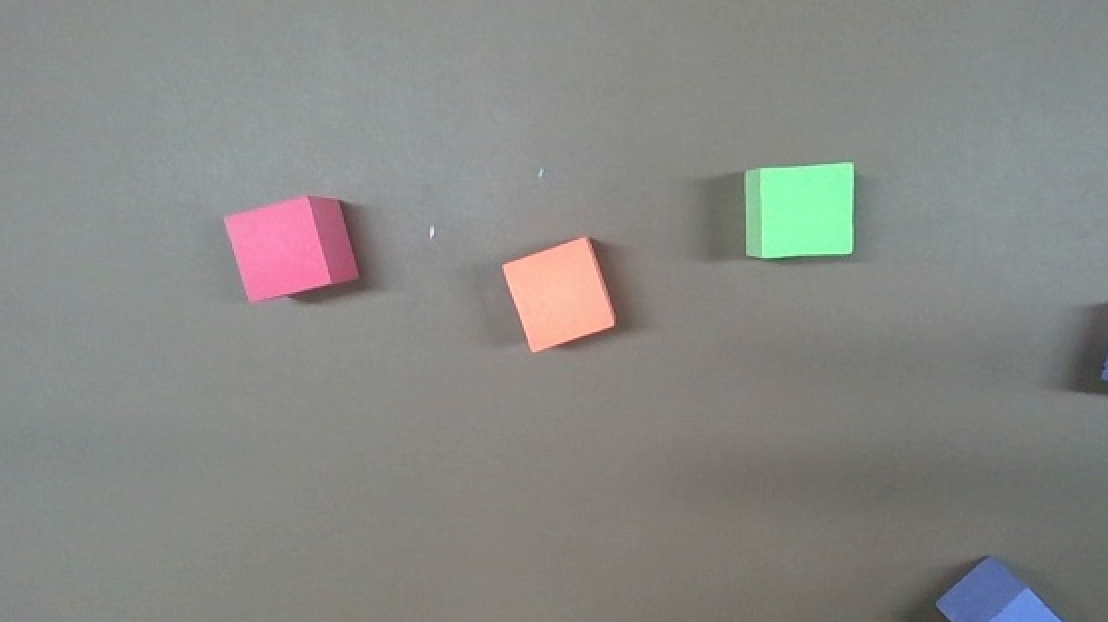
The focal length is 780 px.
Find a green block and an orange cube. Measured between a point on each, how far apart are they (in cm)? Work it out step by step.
Green block: at (799, 209), depth ≈ 50.8 cm
Orange cube: at (555, 285), depth ≈ 51.3 cm
Difference in the image plane ≈ 16.8 cm
Depth difference = 51.3 − 50.8 = 0.5 cm
Total distance = √(difference in the image plane² + depth difference²) = √(16.8² + 0.5²) = 16.8 cm
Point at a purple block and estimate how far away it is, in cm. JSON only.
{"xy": [991, 605], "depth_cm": 56.6}
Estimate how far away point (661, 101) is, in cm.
55.0
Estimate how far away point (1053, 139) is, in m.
0.554
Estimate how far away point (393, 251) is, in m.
0.569
